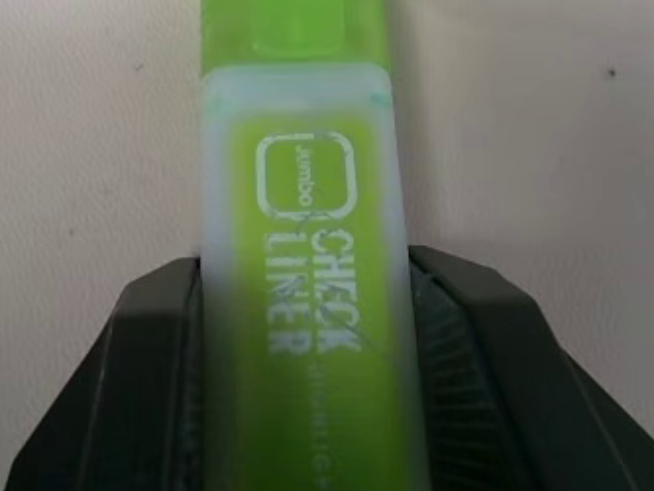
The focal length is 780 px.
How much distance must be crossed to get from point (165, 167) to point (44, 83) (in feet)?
0.074

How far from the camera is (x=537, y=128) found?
0.118 metres

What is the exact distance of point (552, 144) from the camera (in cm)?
11.7

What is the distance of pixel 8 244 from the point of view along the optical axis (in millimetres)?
101

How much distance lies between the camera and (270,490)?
7.9 cm

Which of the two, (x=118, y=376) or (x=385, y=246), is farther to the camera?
(x=385, y=246)

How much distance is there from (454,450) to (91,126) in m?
0.067

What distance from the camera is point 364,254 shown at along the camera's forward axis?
0.087m

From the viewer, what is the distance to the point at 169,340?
0.069 meters

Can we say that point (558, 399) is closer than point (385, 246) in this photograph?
Yes

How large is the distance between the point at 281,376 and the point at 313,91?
0.034 m

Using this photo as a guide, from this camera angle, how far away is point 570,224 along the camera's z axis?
0.113m

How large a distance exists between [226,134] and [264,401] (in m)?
0.031

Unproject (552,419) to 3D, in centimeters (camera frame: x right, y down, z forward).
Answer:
(1.8, 1.4, 6.6)

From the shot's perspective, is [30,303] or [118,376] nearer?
[118,376]

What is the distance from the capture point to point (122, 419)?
0.206 feet

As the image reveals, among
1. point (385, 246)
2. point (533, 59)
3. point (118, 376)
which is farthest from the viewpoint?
point (533, 59)

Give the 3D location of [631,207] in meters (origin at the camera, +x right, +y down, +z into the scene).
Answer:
(0.043, -0.006, 0.116)

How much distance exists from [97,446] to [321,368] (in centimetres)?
2.8

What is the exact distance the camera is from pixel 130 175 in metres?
0.107

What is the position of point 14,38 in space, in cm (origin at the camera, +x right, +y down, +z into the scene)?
(-4.7, -3.1, 11.1)

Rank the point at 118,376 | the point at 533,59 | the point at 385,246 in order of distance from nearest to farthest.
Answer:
1. the point at 118,376
2. the point at 385,246
3. the point at 533,59
